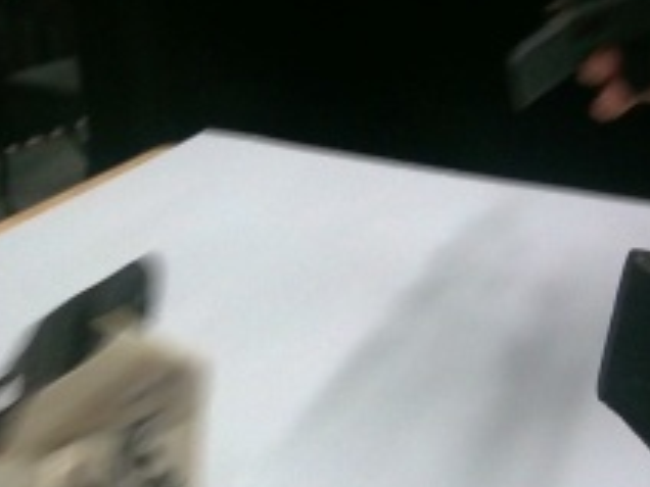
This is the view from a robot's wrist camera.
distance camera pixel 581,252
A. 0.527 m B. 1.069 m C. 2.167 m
A.
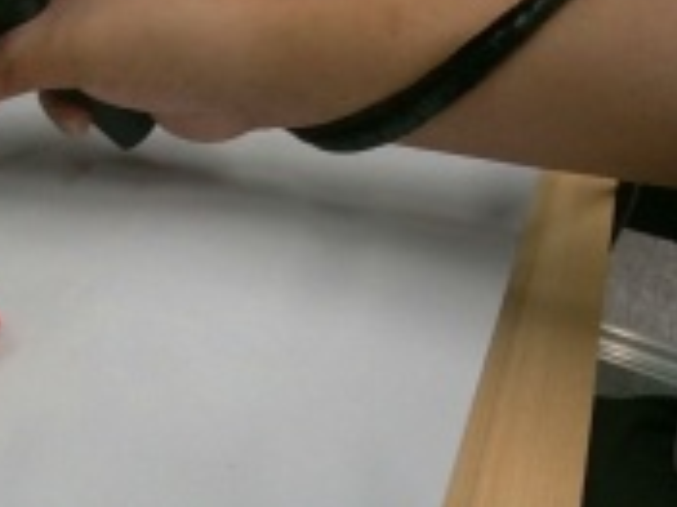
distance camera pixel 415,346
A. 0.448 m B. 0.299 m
B.
